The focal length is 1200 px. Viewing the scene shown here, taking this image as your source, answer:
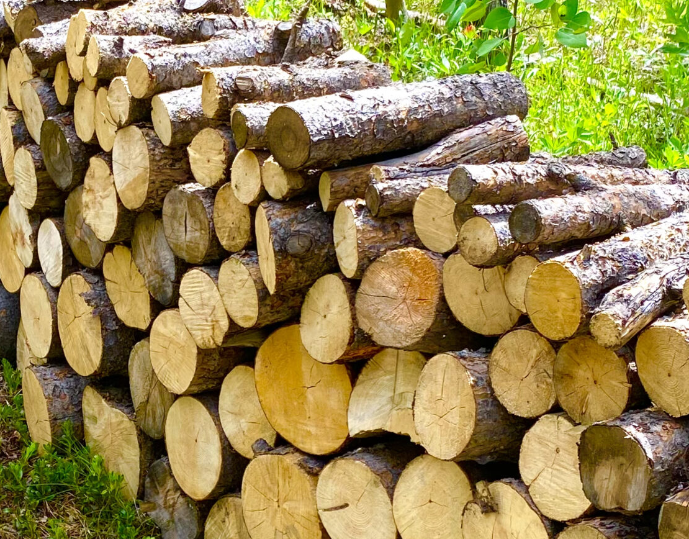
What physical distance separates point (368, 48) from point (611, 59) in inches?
48.7

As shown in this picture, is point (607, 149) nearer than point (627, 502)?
No

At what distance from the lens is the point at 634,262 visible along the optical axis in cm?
276

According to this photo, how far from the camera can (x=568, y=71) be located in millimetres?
6270

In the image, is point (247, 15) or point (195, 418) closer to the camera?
point (195, 418)

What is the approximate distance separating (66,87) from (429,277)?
1842 millimetres

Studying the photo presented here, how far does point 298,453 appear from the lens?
3.47m

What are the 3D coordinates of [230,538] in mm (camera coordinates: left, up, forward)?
(362, -861, 3793)

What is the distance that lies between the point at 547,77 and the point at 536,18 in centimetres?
136

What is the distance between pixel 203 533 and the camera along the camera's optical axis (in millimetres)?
3973

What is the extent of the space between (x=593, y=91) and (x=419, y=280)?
124 inches

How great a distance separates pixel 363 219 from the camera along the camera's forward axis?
3.11m

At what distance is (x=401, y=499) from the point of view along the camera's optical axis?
3124mm

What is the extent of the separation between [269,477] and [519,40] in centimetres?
373

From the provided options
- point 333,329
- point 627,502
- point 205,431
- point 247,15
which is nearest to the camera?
point 627,502

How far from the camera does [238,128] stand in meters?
3.36

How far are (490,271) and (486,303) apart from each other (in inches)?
3.1

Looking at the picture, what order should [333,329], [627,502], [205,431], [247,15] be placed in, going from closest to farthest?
[627,502] → [333,329] → [205,431] → [247,15]

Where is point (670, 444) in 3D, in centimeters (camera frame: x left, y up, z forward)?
(-65, -35, 250)

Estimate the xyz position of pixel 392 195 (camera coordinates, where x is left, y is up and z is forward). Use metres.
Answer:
(-0.12, 0.18, 3.10)

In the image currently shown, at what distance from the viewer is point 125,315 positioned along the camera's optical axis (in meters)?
4.10

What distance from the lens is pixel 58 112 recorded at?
431 cm

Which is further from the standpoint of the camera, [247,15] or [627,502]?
[247,15]
